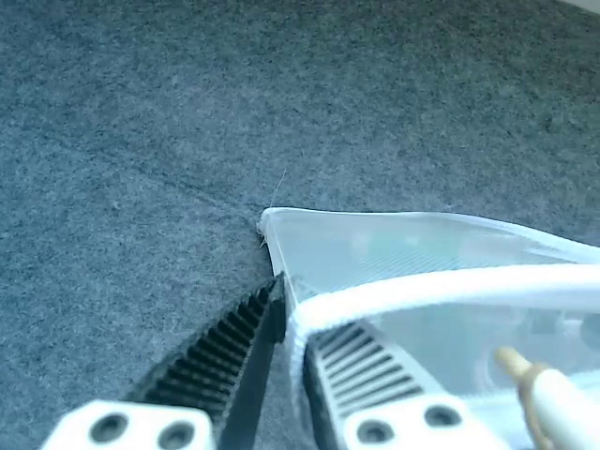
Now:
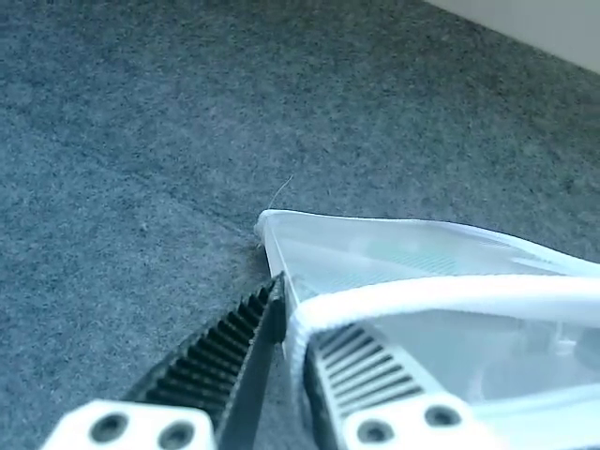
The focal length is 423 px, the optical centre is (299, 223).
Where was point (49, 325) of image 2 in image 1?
[30, 313]
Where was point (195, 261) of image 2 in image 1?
[171, 235]
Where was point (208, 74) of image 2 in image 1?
[166, 41]
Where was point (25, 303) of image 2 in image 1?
[3, 293]
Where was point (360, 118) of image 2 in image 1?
[329, 74]
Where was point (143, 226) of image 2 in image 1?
[115, 205]
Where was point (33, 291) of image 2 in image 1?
[9, 281]
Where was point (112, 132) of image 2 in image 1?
[72, 111]
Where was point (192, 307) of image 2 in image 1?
[173, 282]
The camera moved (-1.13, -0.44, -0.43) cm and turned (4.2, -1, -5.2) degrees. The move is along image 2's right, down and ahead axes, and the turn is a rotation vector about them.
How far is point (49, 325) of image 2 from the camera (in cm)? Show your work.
In image 1: (30, 313)
Lens distortion: small
Corrected for the turn = (30, 313) rotated by (-4.2, 1, 5.2) degrees = (28, 320)
Shift in x = 28 - 49 = -21 px
Pixels from centre = 28 - 299 = -271 px
Depth = (focal length × move right - pixels from centre × move ahead) / shift = (423 × (-1.13) - (-271) × (-0.43)) / (-21) = (-477.99 - 116.53) / (-21) = -594.52 / (-21) = 28.3 cm
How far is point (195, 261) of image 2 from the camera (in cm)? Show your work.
In image 1: (171, 235)
Lens distortion: small
Corrected for the turn = (171, 235) rotated by (-4.2, 1, 5.2) degrees = (177, 255)
Shift in x = 177 - 195 = -18 px
Pixels from centre = 177 - 299 = -122 px
Depth = (focal length × move right - pixels from centre × move ahead) / shift = (423 × (-1.13) - (-122) × (-0.43)) / (-18) = (-477.99 - 52.46) / (-18) = -530.45 / (-18) = 29.5 cm
